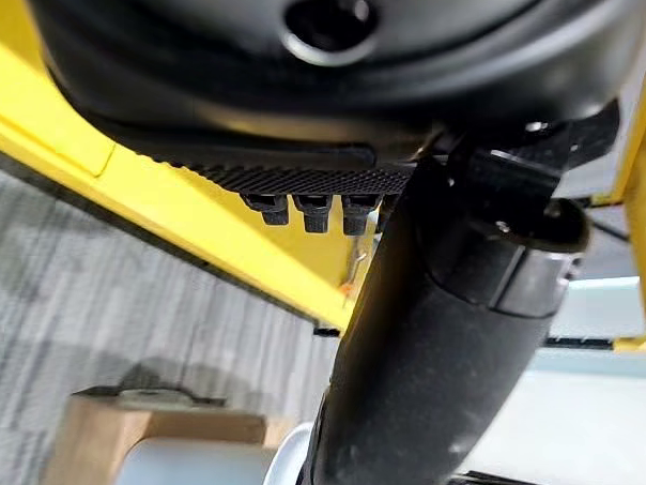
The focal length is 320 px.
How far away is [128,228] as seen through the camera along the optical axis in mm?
684

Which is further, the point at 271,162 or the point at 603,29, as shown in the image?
the point at 271,162

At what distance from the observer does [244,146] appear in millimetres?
62

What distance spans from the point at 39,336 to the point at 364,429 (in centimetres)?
67.7

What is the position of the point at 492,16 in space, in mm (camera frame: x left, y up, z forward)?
(-22, 30, 42)

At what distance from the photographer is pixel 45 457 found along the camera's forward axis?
0.53 metres

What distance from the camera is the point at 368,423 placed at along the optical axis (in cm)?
6.4

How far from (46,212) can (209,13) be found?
69.5 cm

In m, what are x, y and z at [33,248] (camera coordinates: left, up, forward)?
(0.468, -0.011, 0.558)

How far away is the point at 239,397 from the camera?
867mm

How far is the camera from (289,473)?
342 mm

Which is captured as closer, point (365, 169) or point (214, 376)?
point (365, 169)

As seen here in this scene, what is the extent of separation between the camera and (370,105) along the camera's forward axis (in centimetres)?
5.2

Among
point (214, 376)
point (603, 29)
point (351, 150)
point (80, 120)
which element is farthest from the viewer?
point (214, 376)

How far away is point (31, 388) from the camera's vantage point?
1.727ft

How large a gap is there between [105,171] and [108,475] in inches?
17.00

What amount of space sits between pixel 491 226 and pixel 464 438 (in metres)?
0.04

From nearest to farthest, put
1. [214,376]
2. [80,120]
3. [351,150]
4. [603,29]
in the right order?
[603,29], [351,150], [80,120], [214,376]

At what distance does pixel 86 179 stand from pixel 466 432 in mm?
543

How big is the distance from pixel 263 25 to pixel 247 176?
43 mm

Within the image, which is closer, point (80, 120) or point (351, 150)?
point (351, 150)

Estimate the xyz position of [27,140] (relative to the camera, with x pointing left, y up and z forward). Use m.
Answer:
(0.348, 0.119, 0.407)

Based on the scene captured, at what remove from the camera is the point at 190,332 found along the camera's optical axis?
0.77 metres
